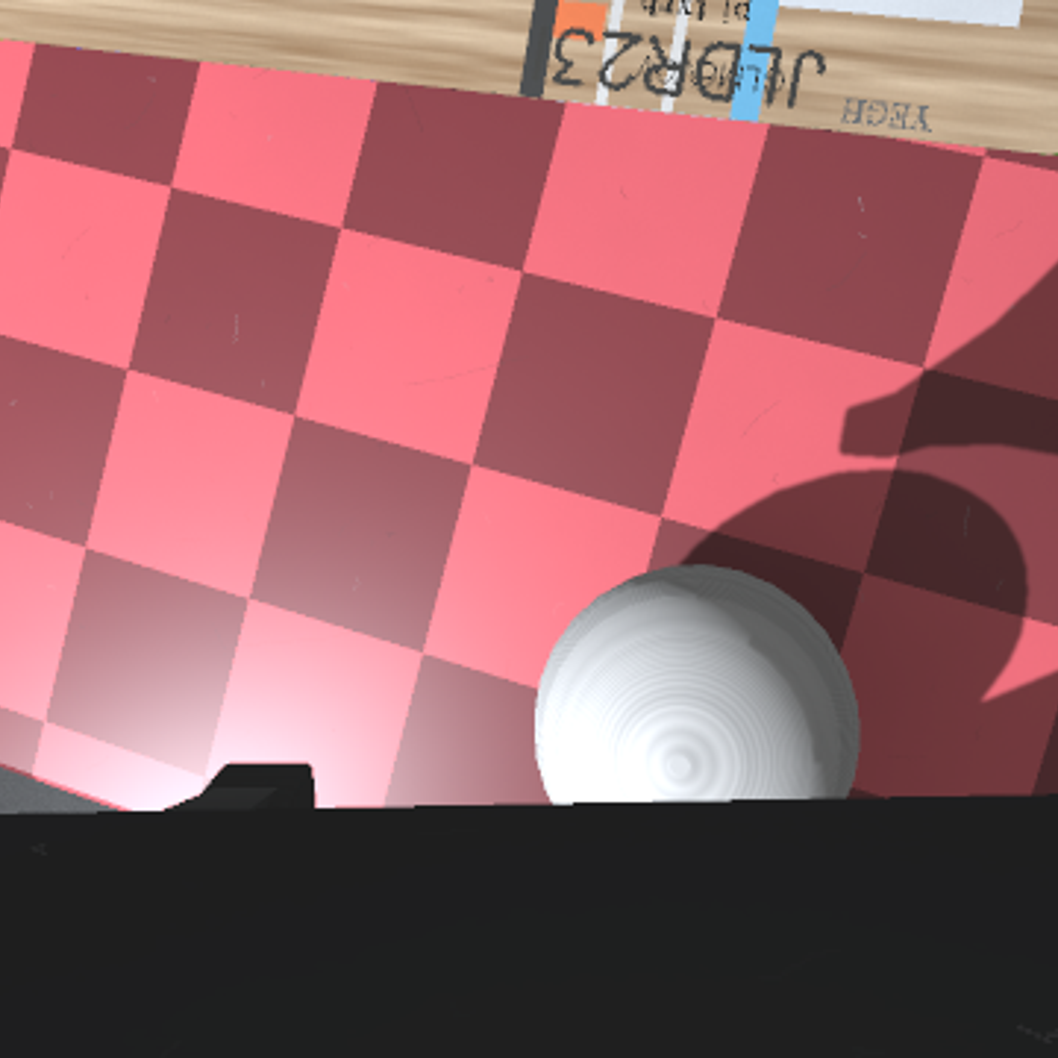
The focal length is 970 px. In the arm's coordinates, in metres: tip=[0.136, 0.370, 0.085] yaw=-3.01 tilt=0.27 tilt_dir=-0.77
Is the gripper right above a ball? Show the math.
Ball: pixel (695, 695)
Spot straight below the gripper: (774, 724)
Gap right in the picture ≈ -0.012 m
Gap up in the picture ≈ 0.005 m
Picture right, in the arm's axes = (cos(yaw), sin(yaw)) = (cos(-3.01), sin(-3.01)) = (-0.991, -0.131)
Picture up, in the arm's axes = (-sin(yaw), cos(yaw)) = (0.131, -0.991)
Move = gap right · picture right + gap up · picture up = -0.012 · (-0.991, -0.131) + 0.005 · (0.131, -0.991) = (0.013, -0.003) m
Target = tip + move = (0.136, 0.370) + (0.013, -0.003) = (0.149, 0.367) m
Distance to move = √(0.013² + (-0.003)²) = 0.013 m
Lined up (within 0.02 m)? 0.013 < 0.02, so yes
